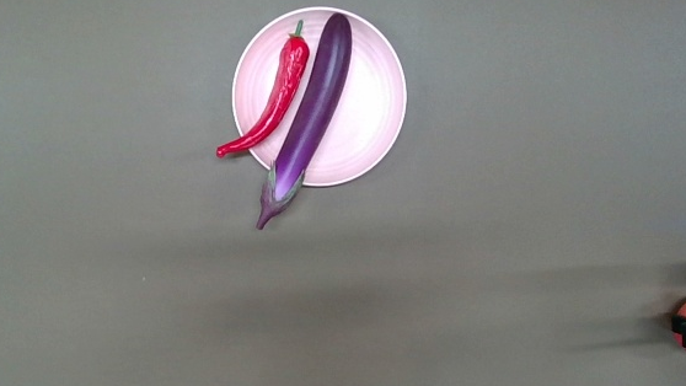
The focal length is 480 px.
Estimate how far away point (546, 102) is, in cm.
55.8
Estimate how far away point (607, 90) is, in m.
0.555
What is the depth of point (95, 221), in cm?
59.2
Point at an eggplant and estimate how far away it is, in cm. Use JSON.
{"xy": [283, 182], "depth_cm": 52.7}
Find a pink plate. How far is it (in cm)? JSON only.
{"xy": [360, 137], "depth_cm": 56.3}
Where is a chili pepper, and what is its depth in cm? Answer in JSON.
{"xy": [294, 54], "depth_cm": 52.7}
